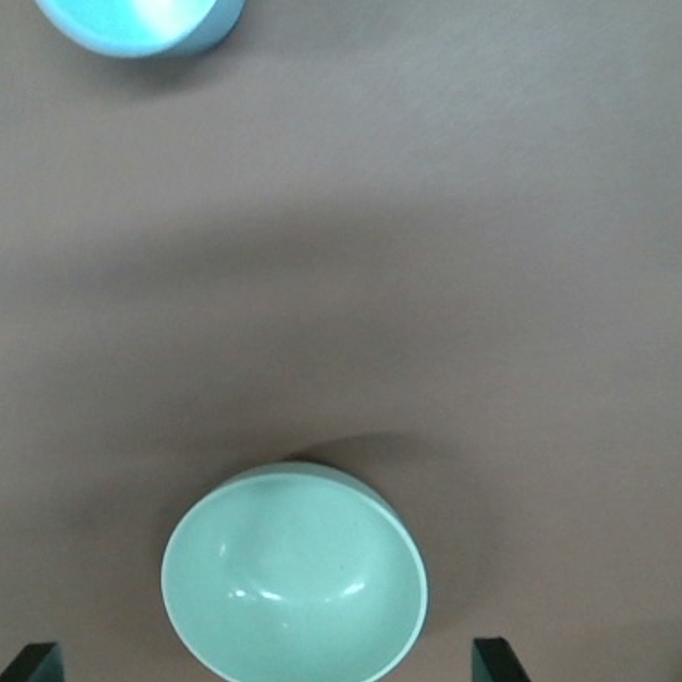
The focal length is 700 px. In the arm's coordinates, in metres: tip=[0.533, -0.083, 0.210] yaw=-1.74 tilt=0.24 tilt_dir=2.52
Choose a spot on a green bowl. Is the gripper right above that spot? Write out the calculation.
Green bowl: pixel (294, 577)
Going straight down, the gripper lands at: (333, 378)
Offset right in the image ~ -0.023 m
Offset up in the image ~ -0.119 m
Image right, in the arm's axes = (cos(yaw), sin(yaw)) = (cos(-1.74), sin(-1.74)) = (-0.168, -0.986)
Image up, in the arm's axes = (-sin(yaw), cos(yaw)) = (0.986, -0.168)
Move = offset right * image right + offset up * image up = -0.023 * (-0.168, -0.986) + (-0.119) * (0.986, -0.168) = (-0.113, 0.043) m
New position = tip + move = (0.533, -0.083) + (-0.113, 0.043) = (0.420, -0.040) m
Distance to move = sqrt((-0.113)**2 + 0.043**2) = 0.121 m
Lined up (within 0.02 m)? 0.121 >= 0.02, so no
